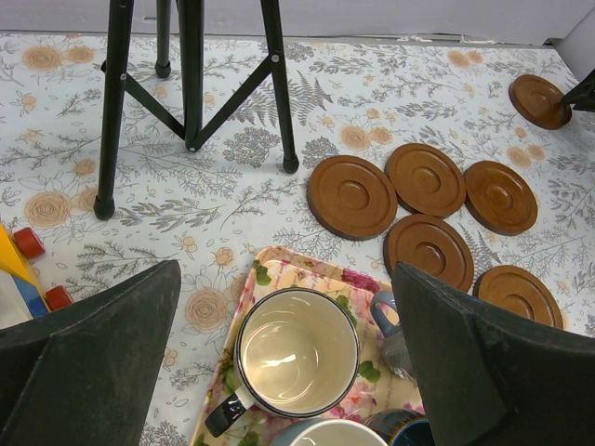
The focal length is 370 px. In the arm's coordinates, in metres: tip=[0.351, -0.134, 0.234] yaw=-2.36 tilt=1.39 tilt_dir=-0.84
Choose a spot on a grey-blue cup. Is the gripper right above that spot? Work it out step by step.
Grey-blue cup: pixel (393, 350)
Where the gripper would land: (245, 334)
Error right in the image ~ 0.137 m
Error up in the image ~ 0.003 m
Image right, in the arm's axes = (cos(yaw), sin(yaw)) = (cos(-2.36), sin(-2.36)) = (-0.710, -0.704)
Image up, in the arm's axes = (-sin(yaw), cos(yaw)) = (0.704, -0.710)
Move = error right * image right + error up * image up = 0.137 * (-0.710, -0.704) + 0.003 * (0.704, -0.710) = (-0.095, -0.099) m
New position = tip + move = (0.351, -0.134) + (-0.095, -0.099) = (0.256, -0.233) m
Distance to move = sqrt((-0.095)**2 + (-0.099)**2) = 0.137 m
Lined up (within 0.02 m)? 0.137 >= 0.02, so no
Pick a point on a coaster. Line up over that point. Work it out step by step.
Coaster: pixel (350, 194)
Where the gripper would land: (245, 334)
Error right in the image ~ 0.121 m
Error up in the image ~ 0.184 m
Image right, in the arm's axes = (cos(yaw), sin(yaw)) = (cos(-2.36), sin(-2.36)) = (-0.710, -0.704)
Image up, in the arm's axes = (-sin(yaw), cos(yaw)) = (0.704, -0.710)
Move = error right * image right + error up * image up = 0.121 * (-0.710, -0.704) + 0.184 * (0.704, -0.710) = (0.044, -0.216) m
New position = tip + move = (0.351, -0.134) + (0.044, -0.216) = (0.395, -0.350) m
Distance to move = sqrt(0.044**2 + (-0.216)**2) = 0.220 m
Lined up to begin with (within 0.02 m)? 0.220 >= 0.02, so no
